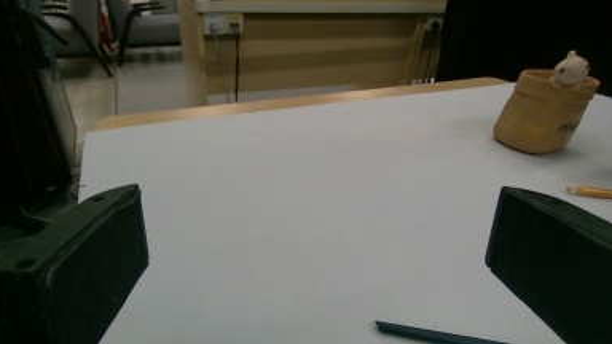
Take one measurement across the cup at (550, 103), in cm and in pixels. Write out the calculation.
True span ≈ 7.5 cm
Endpoints: (516, 86), (581, 118)
Apparent span = √((581 - 516)² + (118 - 86)²) = 72 px
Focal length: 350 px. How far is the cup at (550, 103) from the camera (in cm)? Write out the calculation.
Distance = focal length · true span / apparent span = 350 · 7.5 / 72 = 36.5 cm
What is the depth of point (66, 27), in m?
2.755
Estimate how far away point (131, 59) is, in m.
3.531
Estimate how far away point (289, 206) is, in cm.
28.1
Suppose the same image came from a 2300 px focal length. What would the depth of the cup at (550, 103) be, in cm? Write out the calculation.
Distance = focal length · true span / apparent span = 2300 · 7.5 / 72 = 239.6 cm
